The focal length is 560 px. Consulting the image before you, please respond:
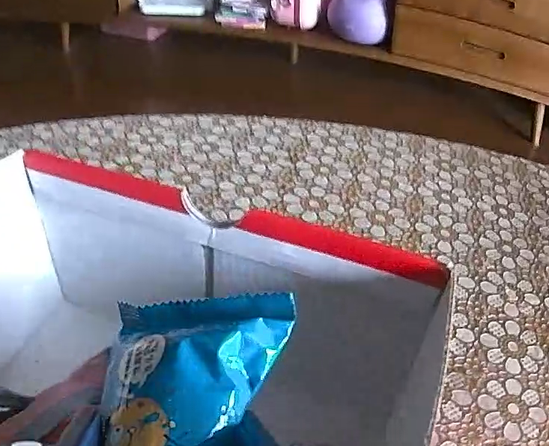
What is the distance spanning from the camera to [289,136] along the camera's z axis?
0.48 m

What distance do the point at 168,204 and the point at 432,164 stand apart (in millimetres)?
295

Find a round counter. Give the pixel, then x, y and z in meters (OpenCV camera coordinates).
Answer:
(517,307), at (0.163, 0.050, 0.344)

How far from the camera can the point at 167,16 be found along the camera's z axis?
1.66 m

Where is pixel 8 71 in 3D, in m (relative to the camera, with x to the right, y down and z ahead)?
(-0.868, -0.536, 1.692)

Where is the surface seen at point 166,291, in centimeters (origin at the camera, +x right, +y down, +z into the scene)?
(-5.4, 3.5, 27.8)

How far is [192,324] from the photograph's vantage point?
0.15 meters

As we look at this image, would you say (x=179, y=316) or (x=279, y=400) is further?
(x=279, y=400)

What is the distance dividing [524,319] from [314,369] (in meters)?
0.16

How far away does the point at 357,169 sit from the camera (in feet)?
1.48

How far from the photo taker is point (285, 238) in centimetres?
22.7

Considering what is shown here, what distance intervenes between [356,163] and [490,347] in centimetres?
19.4

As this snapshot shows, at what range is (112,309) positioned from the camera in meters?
0.30

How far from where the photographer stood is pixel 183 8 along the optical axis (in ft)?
5.41

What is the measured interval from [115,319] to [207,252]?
91mm

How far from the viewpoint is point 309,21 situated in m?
1.52

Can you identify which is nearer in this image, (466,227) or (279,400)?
(279,400)

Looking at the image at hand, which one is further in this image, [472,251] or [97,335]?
[472,251]
